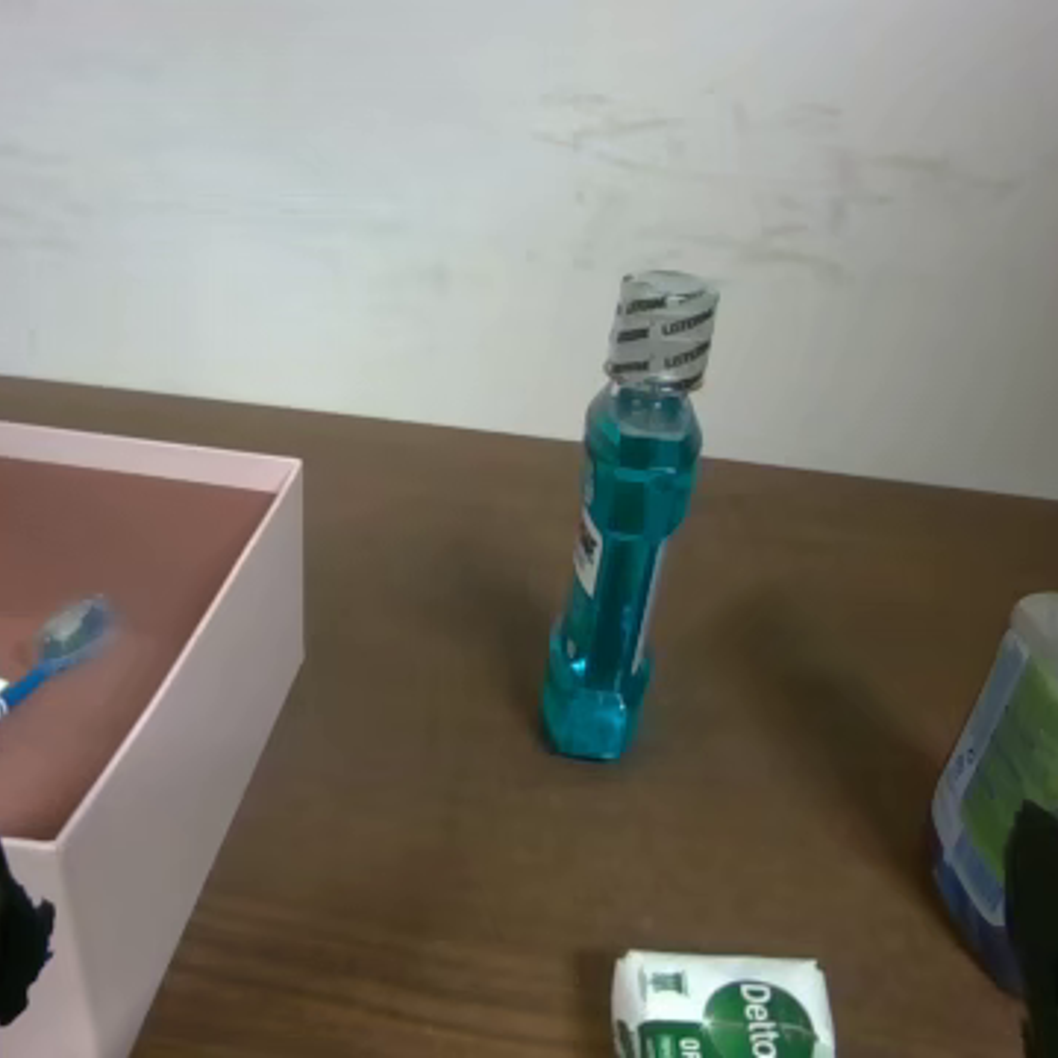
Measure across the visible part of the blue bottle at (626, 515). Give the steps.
True size: about 3.2 cm
Edges: (583, 508), (679, 524)
Apparent size = sqrt((679 - 583)^2 + (524 - 508)^2) = 97 px
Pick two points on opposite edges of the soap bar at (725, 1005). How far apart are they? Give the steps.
True size: about 5.4 cm
Edges: (612, 1005), (827, 1005)
Apparent size = 827 - 612 = 215 px
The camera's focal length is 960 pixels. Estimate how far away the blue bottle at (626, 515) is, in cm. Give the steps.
Depth = focal length * true size / apparent size = 960 * 3.2 / 97 = 31.7 cm
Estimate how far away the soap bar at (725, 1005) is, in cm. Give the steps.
Depth = focal length * true size / apparent size = 960 * 5.4 / 215 = 24.1 cm
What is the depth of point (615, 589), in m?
0.326
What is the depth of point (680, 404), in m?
0.306
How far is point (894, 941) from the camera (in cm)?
30.1
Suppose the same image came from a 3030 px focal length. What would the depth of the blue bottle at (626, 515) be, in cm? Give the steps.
Depth = focal length * true size / apparent size = 3030 * 3.2 / 97 = 100.0 cm
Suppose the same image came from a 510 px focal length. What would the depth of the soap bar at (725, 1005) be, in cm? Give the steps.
Depth = focal length * true size / apparent size = 510 * 5.4 / 215 = 12.8 cm
